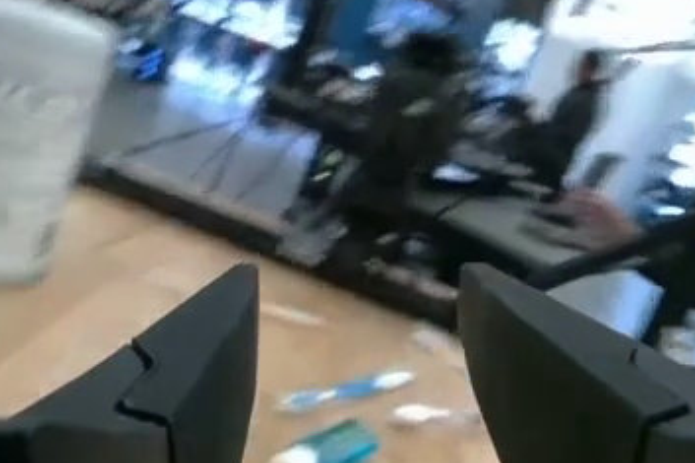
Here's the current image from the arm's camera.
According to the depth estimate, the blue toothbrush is 47.6 centimetres from the camera.
